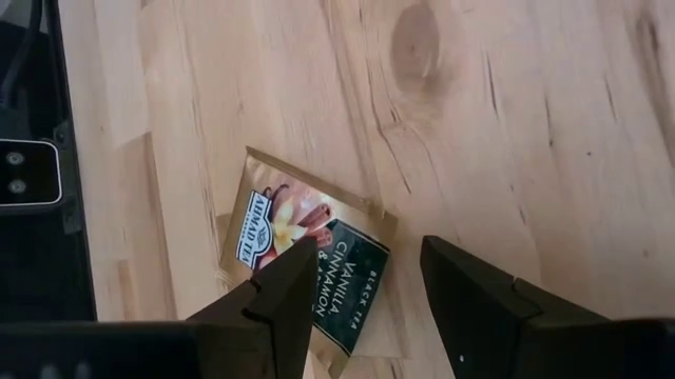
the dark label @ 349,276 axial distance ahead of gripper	0.9 centimeters
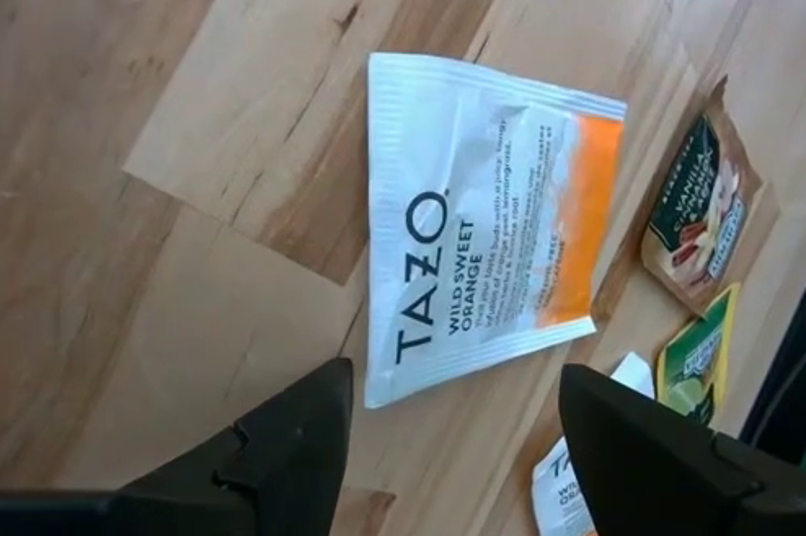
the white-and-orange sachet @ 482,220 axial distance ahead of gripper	1.9 centimeters
